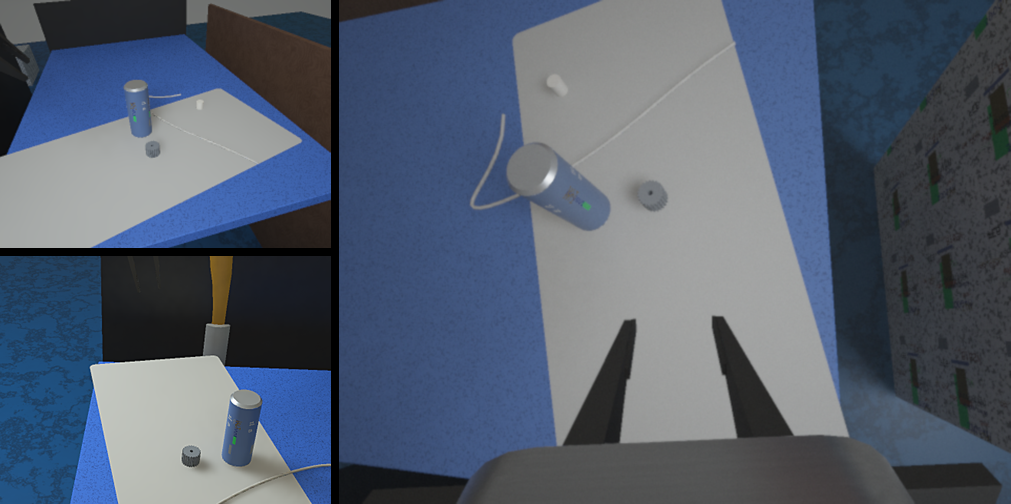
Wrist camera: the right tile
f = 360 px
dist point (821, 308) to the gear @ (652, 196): 222 millimetres
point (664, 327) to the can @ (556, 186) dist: 191 millimetres
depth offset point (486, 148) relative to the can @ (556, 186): 181 millimetres
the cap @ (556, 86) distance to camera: 486 millimetres
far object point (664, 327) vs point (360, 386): Point (360, 386)
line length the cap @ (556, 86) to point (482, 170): 159 millimetres
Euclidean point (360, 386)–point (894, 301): 1214 millimetres
